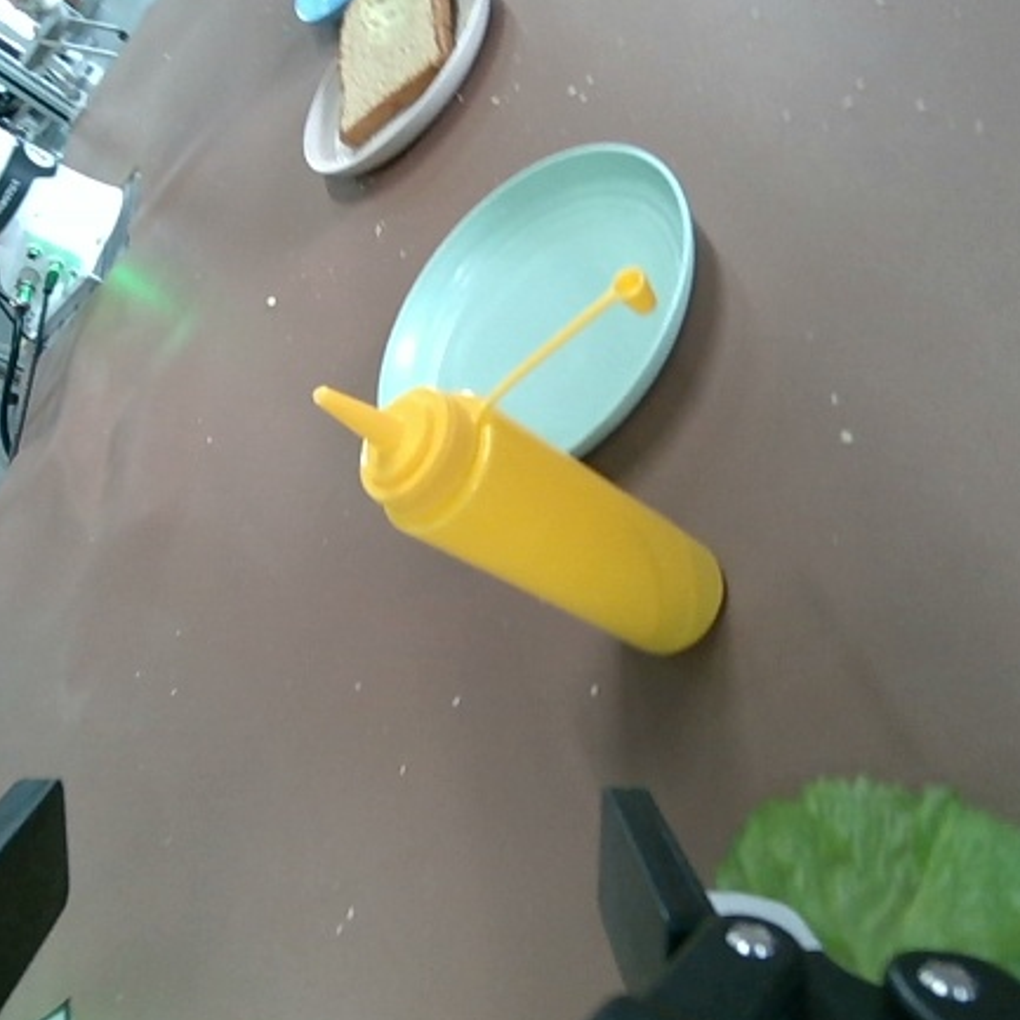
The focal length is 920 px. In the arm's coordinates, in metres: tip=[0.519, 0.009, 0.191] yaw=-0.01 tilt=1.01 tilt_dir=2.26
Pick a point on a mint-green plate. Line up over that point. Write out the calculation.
Mint-green plate: pixel (597, 210)
Spot straight below the gripper: (805, 908)
Offset right in the picture: about -0.024 m
Offset up in the picture: about 0.338 m
Picture right, in the arm's axes = (cos(yaw), sin(yaw)) = (cos(-0.01), sin(-0.01)) = (1.000, -0.010)
Picture up, in the arm's axes = (-sin(yaw), cos(yaw)) = (0.010, 1.000)
Move = offset right * picture right + offset up * picture up = -0.024 * (1.000, -0.010) + 0.338 * (0.010, 1.000) = (-0.021, 0.338) m
Goal = tip + move = (0.519, 0.009) + (-0.021, 0.338) = (0.498, 0.347) m
Length of the move = sqrt((-0.021)^2 + 0.338^2) = 0.339 m
Lined up to begin with (within 0.02 m)? 0.339 >= 0.02, so no
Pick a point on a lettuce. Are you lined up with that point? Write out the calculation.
Lettuce: pixel (891, 870)
Spot straight below the gripper: (805, 908)
Offset right in the picture: about 0.027 m
Offset up in the picture: about 0.007 m
Picture right, in the arm's axes = (cos(yaw), sin(yaw)) = (cos(-0.01), sin(-0.01)) = (1.000, -0.010)
Picture up, in the arm's axes = (-sin(yaw), cos(yaw)) = (0.010, 1.000)
Move = offset right * picture right + offset up * picture up = 0.027 * (1.000, -0.010) + 0.007 * (0.010, 1.000) = (0.027, 0.007) m
Goal = tip + move = (0.519, 0.009) + (0.027, 0.007) = (0.546, 0.016) m
Length of the move = sqrt(0.027^2 + 0.007^2) = 0.028 m
Lined up (within 0.02 m)? 0.028 >= 0.02, so no
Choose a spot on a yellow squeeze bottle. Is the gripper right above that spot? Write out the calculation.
Yellow squeeze bottle: pixel (460, 477)
Spot straight below the gripper: (805, 908)
Offset right in the picture: about -0.016 m
Offset up in the picture: about 0.105 m
Picture right, in the arm's axes = (cos(yaw), sin(yaw)) = (cos(-0.01), sin(-0.01)) = (1.000, -0.010)
Picture up, in the arm's axes = (-sin(yaw), cos(yaw)) = (0.010, 1.000)
Move = offset right * picture right + offset up * picture up = -0.016 * (1.000, -0.010) + 0.105 * (0.010, 1.000) = (-0.015, 0.105) m
Goal = tip + move = (0.519, 0.009) + (-0.015, 0.105) = (0.504, 0.114) m
Length of the move = sqrt((-0.015)^2 + 0.105^2) = 0.106 m
Lined up (within 0.02 m)? 0.106 >= 0.02, so no
